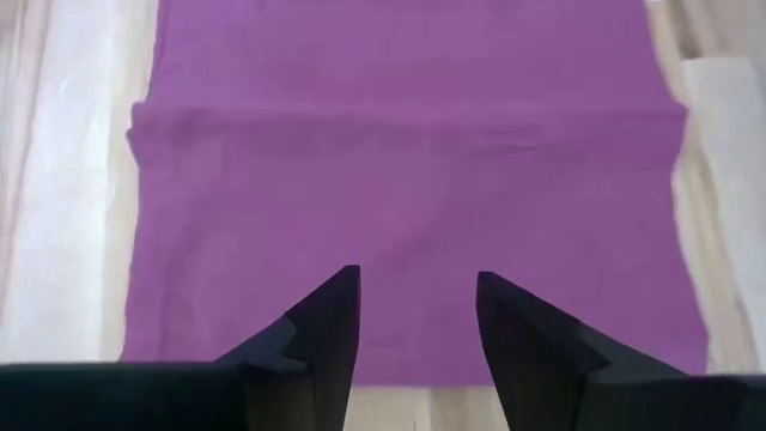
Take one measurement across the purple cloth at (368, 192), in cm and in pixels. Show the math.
Real span ≈ 21.8 cm
Edges: (140, 192), (670, 192)
Apparent span = 670 - 140 = 530 px
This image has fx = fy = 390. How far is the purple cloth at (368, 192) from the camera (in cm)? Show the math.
Distance = focal length × real span / apparent span = 390 × 21.8 / 530 = 16.0 cm
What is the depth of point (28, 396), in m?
0.03
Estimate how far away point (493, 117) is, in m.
0.16
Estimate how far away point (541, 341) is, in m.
0.07
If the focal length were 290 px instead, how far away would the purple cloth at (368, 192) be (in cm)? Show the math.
Distance = focal length × real span / apparent span = 290 × 21.8 / 530 = 11.9 cm
